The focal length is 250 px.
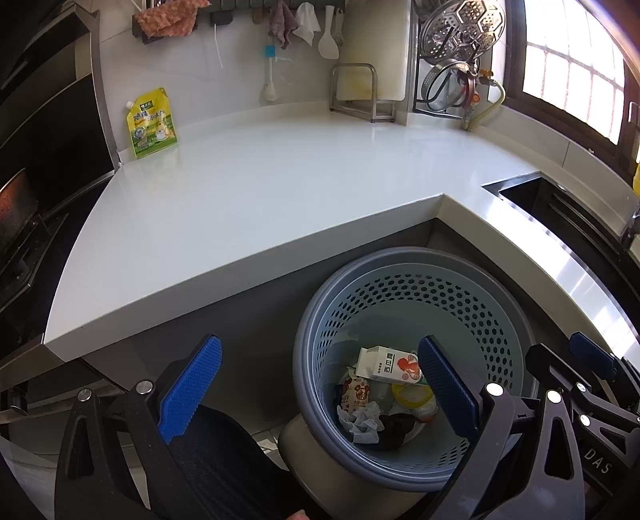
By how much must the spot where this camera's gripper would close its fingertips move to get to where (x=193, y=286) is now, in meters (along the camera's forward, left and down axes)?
(0.050, 0.103, -0.019)

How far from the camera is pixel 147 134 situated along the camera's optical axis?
45.6 cm

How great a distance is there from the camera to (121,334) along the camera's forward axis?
0.165 metres

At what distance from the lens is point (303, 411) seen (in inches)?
6.85

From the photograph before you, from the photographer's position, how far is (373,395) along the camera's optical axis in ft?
1.279

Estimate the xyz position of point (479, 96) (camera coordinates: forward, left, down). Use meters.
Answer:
(0.509, -0.504, -0.544)

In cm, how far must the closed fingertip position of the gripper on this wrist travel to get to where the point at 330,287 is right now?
12.3

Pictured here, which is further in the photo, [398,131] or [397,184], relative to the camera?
[398,131]

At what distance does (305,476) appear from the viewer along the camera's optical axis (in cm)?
30.0

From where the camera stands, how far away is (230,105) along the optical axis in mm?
556

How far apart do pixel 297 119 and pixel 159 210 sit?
495 millimetres

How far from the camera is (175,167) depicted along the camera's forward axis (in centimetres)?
37.1

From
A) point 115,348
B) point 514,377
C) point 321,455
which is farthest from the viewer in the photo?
point 321,455

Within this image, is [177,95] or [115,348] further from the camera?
[177,95]

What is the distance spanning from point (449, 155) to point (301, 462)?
62.3 cm

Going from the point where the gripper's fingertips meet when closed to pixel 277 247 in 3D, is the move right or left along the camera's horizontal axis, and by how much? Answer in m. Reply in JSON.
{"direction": "left", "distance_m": 0.035}

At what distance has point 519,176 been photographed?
37.1 cm

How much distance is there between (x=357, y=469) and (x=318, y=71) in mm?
891

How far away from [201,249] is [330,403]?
32.4 centimetres

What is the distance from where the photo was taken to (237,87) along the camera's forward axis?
528mm

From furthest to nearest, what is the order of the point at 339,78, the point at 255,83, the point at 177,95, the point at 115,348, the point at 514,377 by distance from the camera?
the point at 339,78
the point at 255,83
the point at 177,95
the point at 514,377
the point at 115,348

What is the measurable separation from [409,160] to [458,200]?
0.133m

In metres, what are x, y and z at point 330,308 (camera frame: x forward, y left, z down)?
(0.264, -0.012, 0.044)

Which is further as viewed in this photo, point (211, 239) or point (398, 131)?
point (398, 131)

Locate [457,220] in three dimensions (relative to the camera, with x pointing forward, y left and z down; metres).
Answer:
(0.269, -0.172, -0.060)

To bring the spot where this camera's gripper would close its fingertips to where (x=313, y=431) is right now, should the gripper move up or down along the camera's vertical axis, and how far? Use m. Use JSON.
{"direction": "down", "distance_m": 0.095}

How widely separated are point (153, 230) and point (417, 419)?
1.578ft
